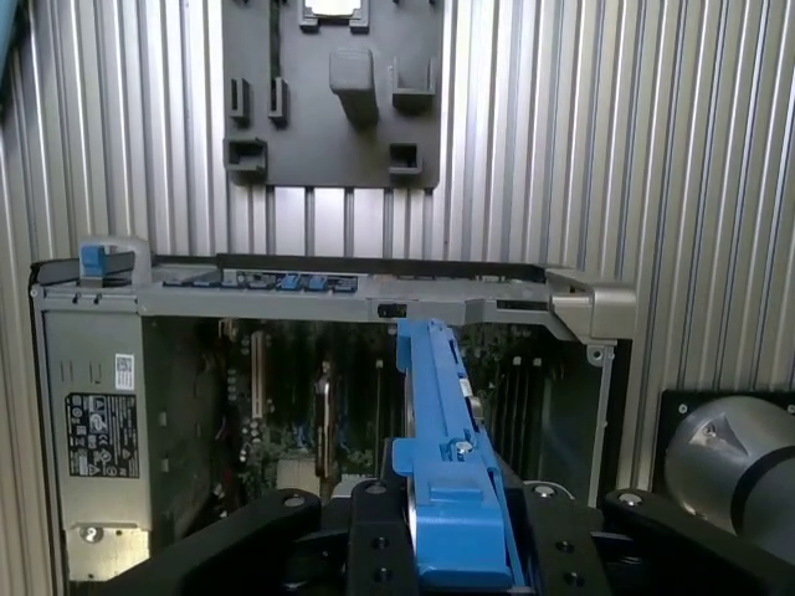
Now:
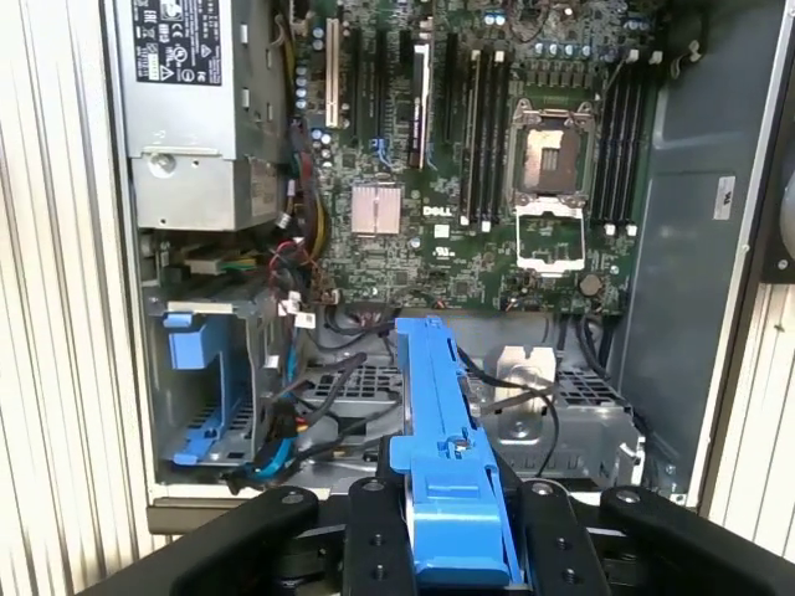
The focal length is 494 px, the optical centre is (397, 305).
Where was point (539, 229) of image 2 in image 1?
hidden
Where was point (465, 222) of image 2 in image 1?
hidden
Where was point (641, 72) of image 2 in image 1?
[527, 370]
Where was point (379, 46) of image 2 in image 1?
[299, 348]
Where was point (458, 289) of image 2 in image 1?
hidden
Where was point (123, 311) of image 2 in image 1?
out of view
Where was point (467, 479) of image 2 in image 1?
moved
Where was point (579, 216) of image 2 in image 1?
hidden
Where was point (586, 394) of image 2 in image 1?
out of view
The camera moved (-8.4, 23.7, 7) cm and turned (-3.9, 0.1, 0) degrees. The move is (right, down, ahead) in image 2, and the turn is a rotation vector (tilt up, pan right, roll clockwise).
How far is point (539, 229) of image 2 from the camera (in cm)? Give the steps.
Same point in image 1: hidden, so can't triangulate
Estimated depth ≈ 46.5 cm
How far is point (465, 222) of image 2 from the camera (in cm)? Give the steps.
Same point in image 1: hidden, so can't triangulate
Estimated depth ≈ 45.3 cm
